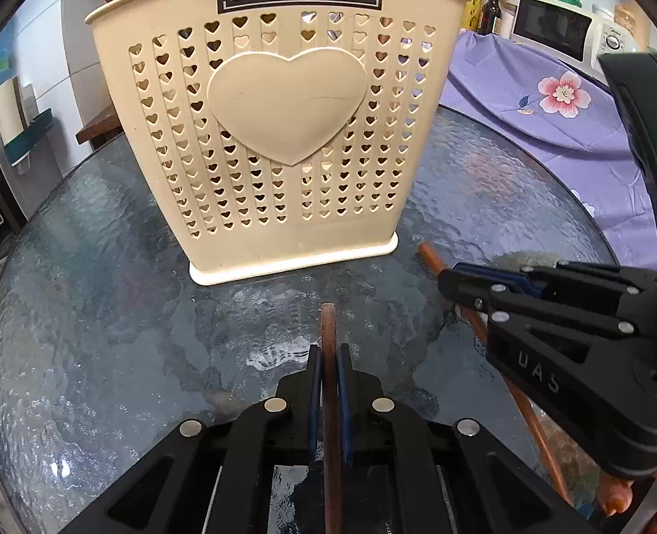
Along the camera's viewing axis, the beige holder at <277, 127> is 9.3 centimeters out.
From where the picture was taken, point <388, 265> is about 16.9 centimeters away.
Measured point to point, the beige holder at <277, 127> and point <117, 130> are 76.2 centimeters apart.
Relative to the camera, point <257, 65> sits at a depth of 7.1 centimeters.
As far as I can tell, point <148, 194> is 21.7 centimeters from the camera.
Relative to the camera, point <148, 268> sits at a depth of 16.1 centimeters.
As the crow flies, point <266, 82> to point <148, 268> is 14.7 centimeters.
